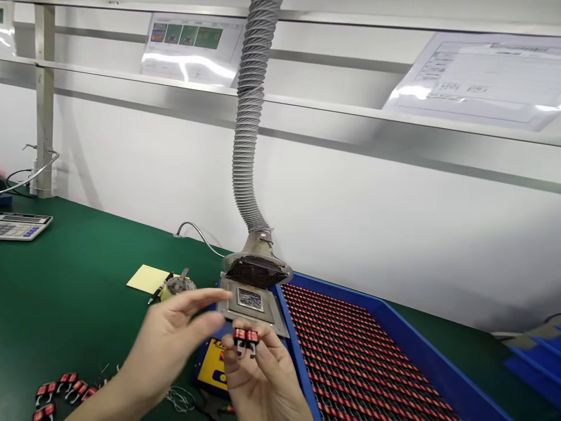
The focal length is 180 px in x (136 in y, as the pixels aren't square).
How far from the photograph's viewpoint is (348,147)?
0.74 m

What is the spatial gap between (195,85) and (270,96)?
0.25m

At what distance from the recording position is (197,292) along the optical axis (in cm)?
17.3

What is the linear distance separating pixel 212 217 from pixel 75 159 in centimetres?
79.4

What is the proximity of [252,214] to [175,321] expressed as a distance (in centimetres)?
50.7

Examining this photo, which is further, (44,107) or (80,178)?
(80,178)

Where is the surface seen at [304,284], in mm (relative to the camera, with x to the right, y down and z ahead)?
(74, 346, 751)

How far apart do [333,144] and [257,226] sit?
432mm

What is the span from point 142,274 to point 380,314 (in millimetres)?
778

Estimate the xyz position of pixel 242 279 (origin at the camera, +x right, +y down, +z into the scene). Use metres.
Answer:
(-0.093, 0.246, 0.496)

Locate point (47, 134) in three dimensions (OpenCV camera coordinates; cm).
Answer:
(-91.9, -44.0, 44.4)

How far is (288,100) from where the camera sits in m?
0.60

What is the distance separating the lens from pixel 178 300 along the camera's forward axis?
6.38 inches

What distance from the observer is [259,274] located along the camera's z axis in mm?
488

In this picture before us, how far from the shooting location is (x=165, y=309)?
5.99 inches

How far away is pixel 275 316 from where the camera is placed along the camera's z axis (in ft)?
1.39

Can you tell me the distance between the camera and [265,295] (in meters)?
0.47

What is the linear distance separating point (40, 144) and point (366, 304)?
152.1 centimetres

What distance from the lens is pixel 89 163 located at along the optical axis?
60.2 centimetres
